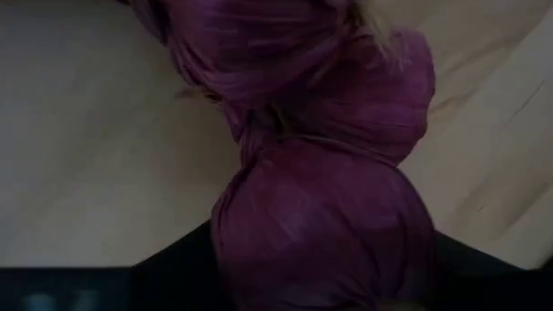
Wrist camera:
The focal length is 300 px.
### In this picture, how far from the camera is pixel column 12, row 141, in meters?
0.098 m.

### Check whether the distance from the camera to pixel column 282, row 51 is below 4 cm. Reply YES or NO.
NO.

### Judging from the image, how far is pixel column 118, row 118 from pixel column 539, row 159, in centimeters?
21.0 cm.

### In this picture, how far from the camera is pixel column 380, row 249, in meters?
0.068 m.

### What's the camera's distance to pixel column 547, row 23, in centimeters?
13.3 cm.

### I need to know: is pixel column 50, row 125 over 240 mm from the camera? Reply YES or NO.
NO.

